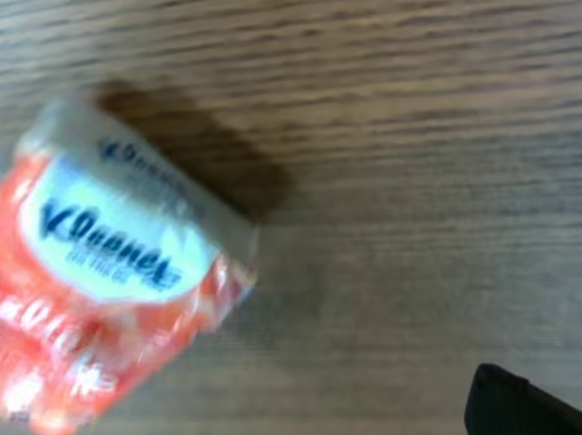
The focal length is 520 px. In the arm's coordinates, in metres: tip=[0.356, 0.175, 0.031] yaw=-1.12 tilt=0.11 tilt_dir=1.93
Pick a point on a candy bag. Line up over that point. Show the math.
Candy bag: pixel (90, 255)
Where the gripper would land: (225, 337)
Gap right in the image: about -0.026 m
Gap up in the image: about 0.019 m
Image right, in the arm's axes = (cos(yaw), sin(yaw)) = (cos(-1.12), sin(-1.12)) = (0.436, -0.900)
Image up, in the arm's axes = (-sin(yaw), cos(yaw)) = (0.900, 0.436)
Move = gap right * image right + gap up * image up = -0.026 * (0.436, -0.900) + 0.019 * (0.900, 0.436) = (0.006, 0.032) m
New position = tip + move = (0.356, 0.175) + (0.006, 0.032) = (0.362, 0.207) m
Length of the move = sqrt(0.006^2 + 0.032^2) = 0.033 m
Already lined up (within 0.02 m)? 0.033 >= 0.02, so no
